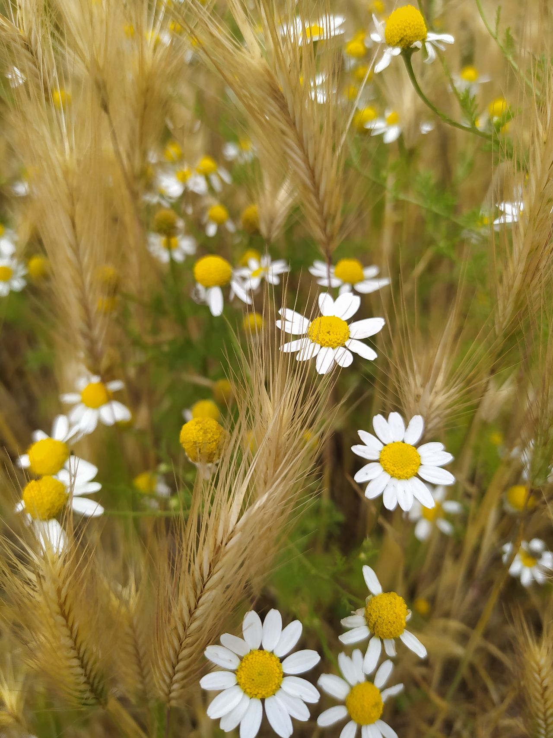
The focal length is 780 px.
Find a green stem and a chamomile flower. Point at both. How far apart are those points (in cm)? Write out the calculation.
Green stem: at (433, 107), depth: about 16.9 cm
Chamomile flower: at (379, 624), depth: about 14.6 cm
Difference across the image: about 10.5 cm
Depth difference = 16.9 - 14.6 = 2.3 cm
Distance = sqrt(difference across the image^2 + depth difference^2) = sqrt(10.5^2 + 2.3^2) = 10.7 cm
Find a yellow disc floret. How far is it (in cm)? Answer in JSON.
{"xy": [259, 675], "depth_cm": 13.9}
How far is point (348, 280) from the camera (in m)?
0.199
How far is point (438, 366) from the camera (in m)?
0.155
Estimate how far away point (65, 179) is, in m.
0.178
